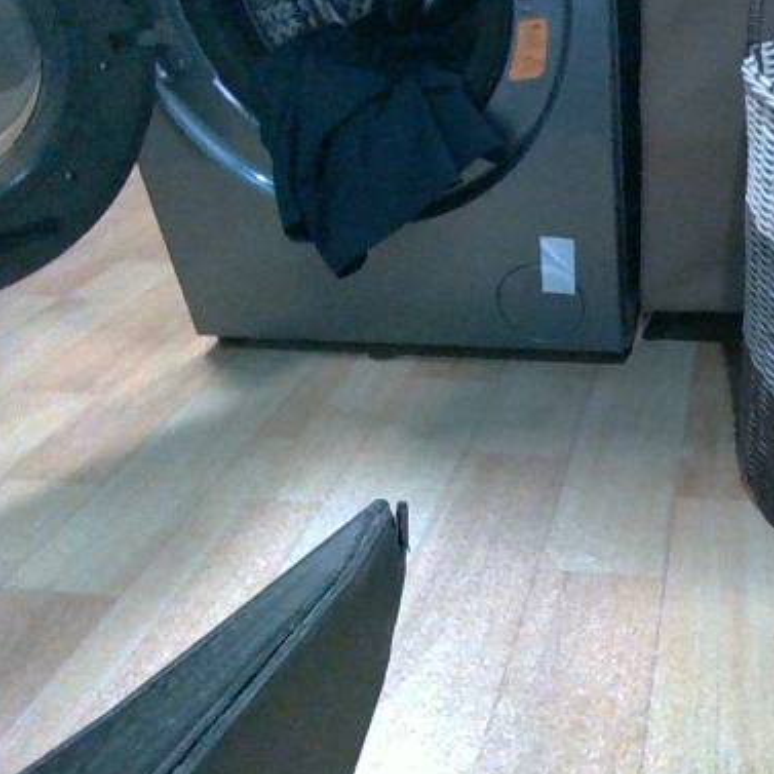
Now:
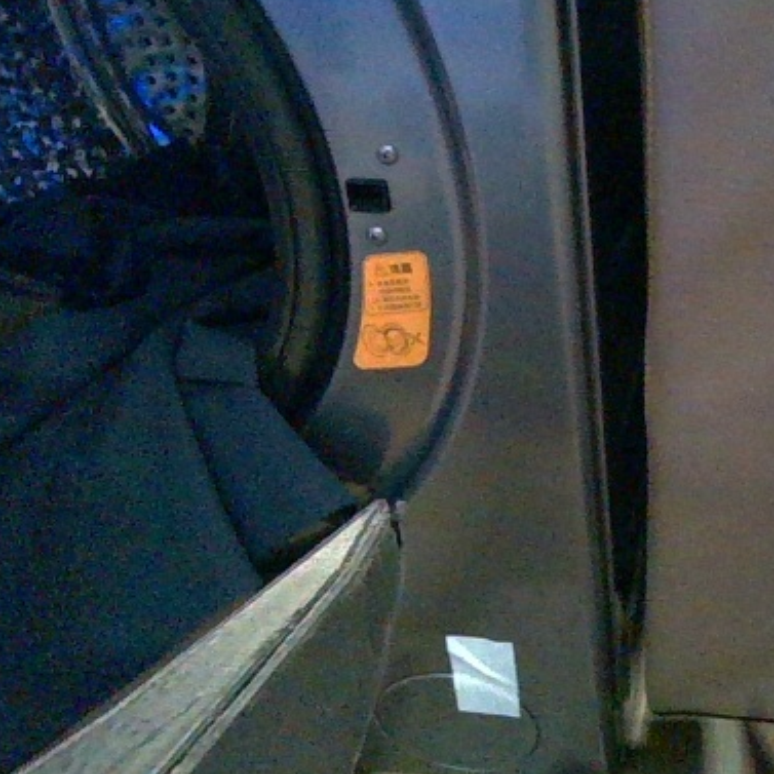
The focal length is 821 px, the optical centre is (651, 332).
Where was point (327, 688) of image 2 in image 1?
on the gripper
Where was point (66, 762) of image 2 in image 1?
on the gripper
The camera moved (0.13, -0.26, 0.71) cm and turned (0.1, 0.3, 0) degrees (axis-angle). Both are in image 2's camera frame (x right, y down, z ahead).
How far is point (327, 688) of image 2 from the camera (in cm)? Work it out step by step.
Match in image 1: it moves with the camera, so can't triangulate
Depth by eye ≈ 8.1 cm
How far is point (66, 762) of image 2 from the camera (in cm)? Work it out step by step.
Match in image 1: it moves with the camera, so can't triangulate
Depth by eye ≈ 6.0 cm
